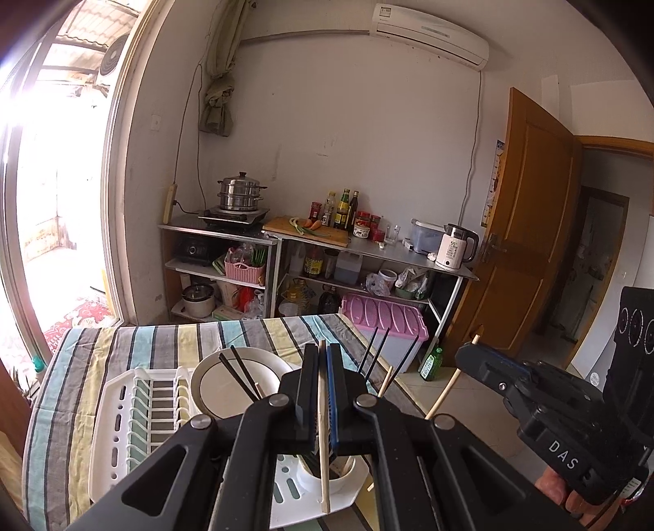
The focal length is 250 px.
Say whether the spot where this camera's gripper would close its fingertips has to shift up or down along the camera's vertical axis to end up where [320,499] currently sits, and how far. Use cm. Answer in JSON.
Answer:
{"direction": "down", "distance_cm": 23.8}

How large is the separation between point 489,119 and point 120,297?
264.6cm

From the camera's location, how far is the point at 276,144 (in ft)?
4.778

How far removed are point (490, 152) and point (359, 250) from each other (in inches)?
50.13

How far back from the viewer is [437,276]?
1.617 meters

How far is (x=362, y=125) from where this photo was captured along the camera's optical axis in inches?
53.74

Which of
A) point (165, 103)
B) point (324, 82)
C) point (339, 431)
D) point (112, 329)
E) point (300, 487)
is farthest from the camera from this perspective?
point (324, 82)

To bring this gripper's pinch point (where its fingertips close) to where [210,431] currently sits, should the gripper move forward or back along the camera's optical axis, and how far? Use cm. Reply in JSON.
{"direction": "back", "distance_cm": 6.8}

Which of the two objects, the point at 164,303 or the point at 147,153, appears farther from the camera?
the point at 164,303

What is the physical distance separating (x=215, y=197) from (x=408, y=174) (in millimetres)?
1335

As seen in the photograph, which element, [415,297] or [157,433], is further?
[415,297]

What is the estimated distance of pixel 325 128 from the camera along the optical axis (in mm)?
1395

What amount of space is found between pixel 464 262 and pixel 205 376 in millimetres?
1432

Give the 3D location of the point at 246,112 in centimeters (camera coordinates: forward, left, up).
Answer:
(134.8, 52.5, 117.7)

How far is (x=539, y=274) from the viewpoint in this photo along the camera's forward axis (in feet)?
4.230

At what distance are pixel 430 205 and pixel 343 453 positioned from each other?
1.727 meters

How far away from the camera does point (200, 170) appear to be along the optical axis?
1.447 m

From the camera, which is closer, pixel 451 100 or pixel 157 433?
pixel 157 433

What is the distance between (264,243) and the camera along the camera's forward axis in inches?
47.76

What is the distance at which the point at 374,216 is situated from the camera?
157.8 cm

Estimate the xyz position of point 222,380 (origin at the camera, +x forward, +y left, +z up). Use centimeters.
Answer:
(32.9, 14.9, -13.8)

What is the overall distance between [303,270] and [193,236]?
0.746 m

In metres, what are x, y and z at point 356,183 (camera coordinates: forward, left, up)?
(1.521, -0.207, 0.665)

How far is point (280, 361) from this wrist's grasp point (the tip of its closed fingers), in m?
0.264

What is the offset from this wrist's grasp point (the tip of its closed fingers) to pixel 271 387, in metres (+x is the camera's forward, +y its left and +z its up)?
(0.206, 0.075, -0.112)

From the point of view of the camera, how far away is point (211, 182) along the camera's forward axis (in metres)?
1.544

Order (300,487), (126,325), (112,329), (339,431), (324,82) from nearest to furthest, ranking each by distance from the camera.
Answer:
(339,431) → (300,487) → (112,329) → (126,325) → (324,82)
